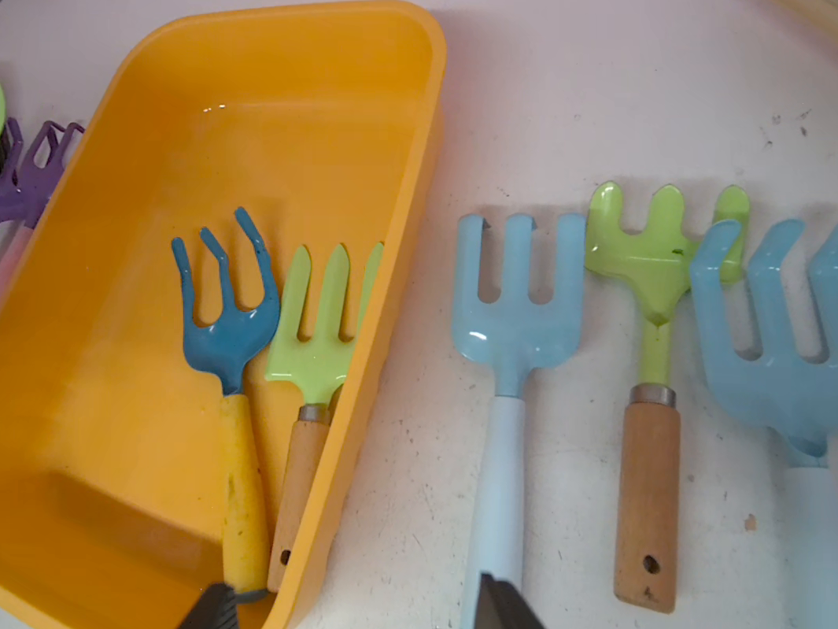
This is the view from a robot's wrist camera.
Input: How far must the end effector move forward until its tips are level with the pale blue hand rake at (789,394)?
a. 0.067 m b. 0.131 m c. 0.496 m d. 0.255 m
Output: b
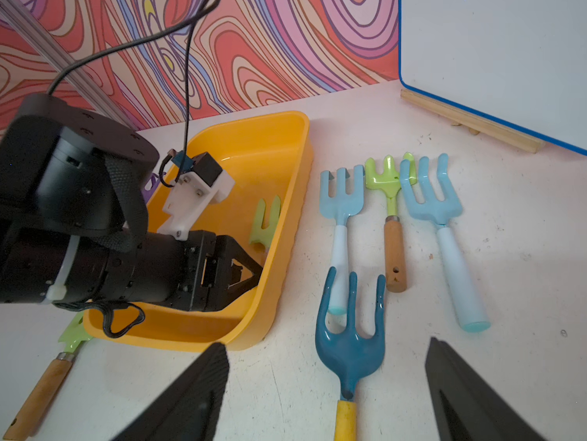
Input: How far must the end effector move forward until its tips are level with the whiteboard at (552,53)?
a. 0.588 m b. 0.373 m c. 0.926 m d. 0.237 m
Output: d
